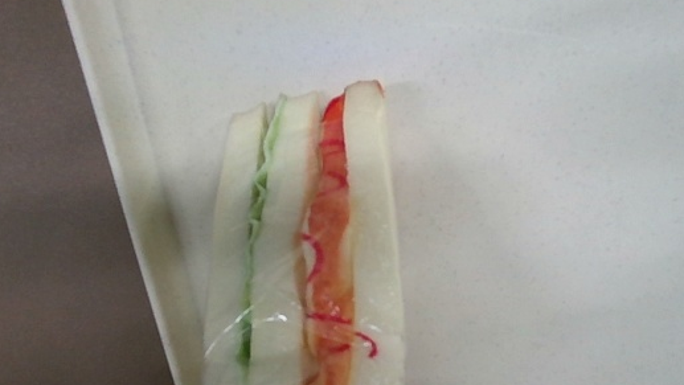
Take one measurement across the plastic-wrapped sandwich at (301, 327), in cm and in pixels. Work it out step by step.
Actual size ≈ 4.7 cm
Edge pixels: (205, 327), (402, 327)
Size in the image = 402 - 205 = 197 px
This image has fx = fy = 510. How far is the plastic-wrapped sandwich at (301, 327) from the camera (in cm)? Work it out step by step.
Distance = focal length * actual size / size in the image = 510 * 4.7 / 197 = 12.2 cm
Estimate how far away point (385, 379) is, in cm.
11.5
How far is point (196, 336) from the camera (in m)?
0.198
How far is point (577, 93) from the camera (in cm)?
17.3
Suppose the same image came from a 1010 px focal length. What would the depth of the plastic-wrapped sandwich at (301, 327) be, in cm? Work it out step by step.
Distance = focal length * actual size / size in the image = 1010 * 4.7 / 197 = 24.1 cm
